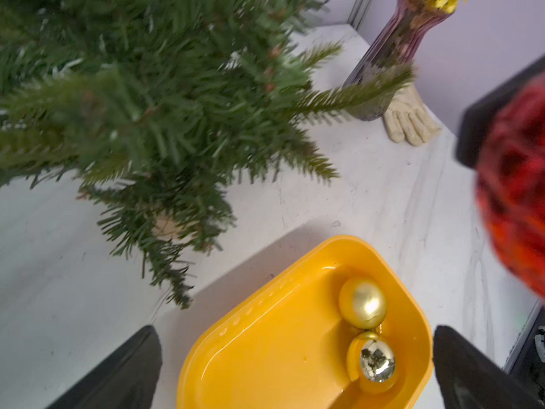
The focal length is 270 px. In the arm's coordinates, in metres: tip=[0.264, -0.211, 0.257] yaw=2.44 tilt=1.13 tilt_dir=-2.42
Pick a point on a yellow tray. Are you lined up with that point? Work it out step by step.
Yellow tray: at (264, 378)
Going straight down, the gripper lands at: (233, 383)
Offset right in the picture: about 0.032 m
Offset up in the picture: about 0.004 m
Picture right, in the arm's axes = (cos(yaw), sin(yaw)) = (cos(2.44), sin(2.44)) = (-0.764, 0.645)
Picture up, in the arm's axes = (-sin(yaw), cos(yaw)) = (-0.645, -0.764)
Move = offset right * picture right + offset up * picture up = 0.032 * (-0.764, 0.645) + 0.004 * (-0.645, -0.764) = (-0.027, 0.018) m
New position = tip + move = (0.264, -0.211) + (-0.027, 0.018) = (0.237, -0.193) m
Length of the move = sqrt((-0.027)^2 + 0.018^2) = 0.032 m
Lined up (within 0.02 m)? 0.032 >= 0.02, so no
